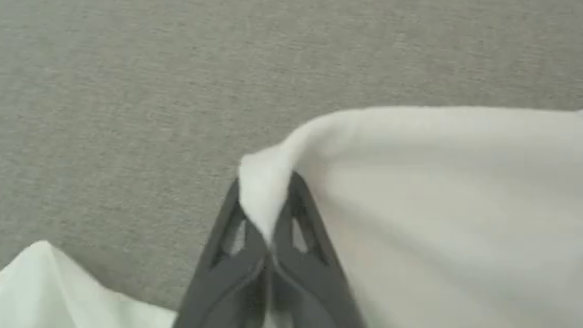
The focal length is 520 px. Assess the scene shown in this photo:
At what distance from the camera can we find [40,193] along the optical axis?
230 mm

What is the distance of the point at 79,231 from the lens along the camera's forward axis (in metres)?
0.22

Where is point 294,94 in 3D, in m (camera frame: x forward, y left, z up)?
(0.251, -0.001, 0.034)

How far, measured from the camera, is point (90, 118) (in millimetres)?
253

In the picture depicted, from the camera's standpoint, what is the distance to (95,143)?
0.24 m

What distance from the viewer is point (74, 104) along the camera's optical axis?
0.852 ft

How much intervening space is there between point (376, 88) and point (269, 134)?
5.8cm

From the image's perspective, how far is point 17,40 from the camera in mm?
294

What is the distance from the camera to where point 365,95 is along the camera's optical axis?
0.25 meters

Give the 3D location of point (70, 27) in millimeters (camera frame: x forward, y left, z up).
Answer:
(296, 131, 80)

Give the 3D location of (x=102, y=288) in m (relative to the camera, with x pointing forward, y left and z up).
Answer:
(0.196, 0.071, -0.046)

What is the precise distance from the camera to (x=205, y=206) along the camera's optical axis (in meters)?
0.22

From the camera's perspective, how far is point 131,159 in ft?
0.78

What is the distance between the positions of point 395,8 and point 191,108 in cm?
12.9

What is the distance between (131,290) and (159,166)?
5.6 cm
